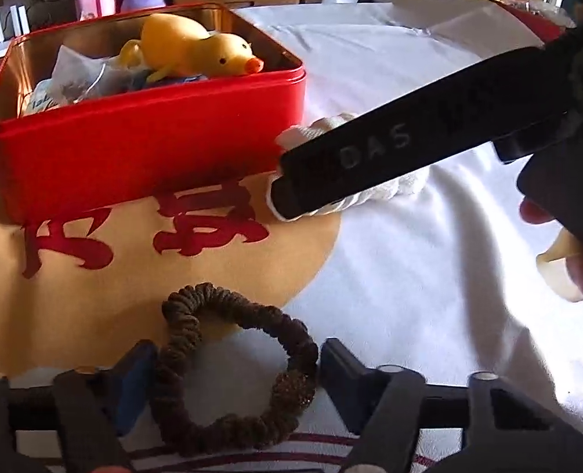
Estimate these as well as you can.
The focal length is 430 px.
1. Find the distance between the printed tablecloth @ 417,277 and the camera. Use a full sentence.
From the lens, the printed tablecloth @ 417,277 is about 20.4cm away.
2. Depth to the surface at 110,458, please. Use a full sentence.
The camera depth at the surface at 110,458 is 6.0cm.
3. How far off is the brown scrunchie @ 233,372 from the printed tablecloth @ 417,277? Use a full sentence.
The vector from the printed tablecloth @ 417,277 to the brown scrunchie @ 233,372 has a length of 10.0cm.
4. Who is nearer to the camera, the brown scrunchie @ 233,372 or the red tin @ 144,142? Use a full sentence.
For the brown scrunchie @ 233,372 versus the red tin @ 144,142, closer to the camera is the brown scrunchie.
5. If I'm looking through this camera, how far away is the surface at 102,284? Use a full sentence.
From the viewpoint of this photo, the surface at 102,284 is 18.3cm away.
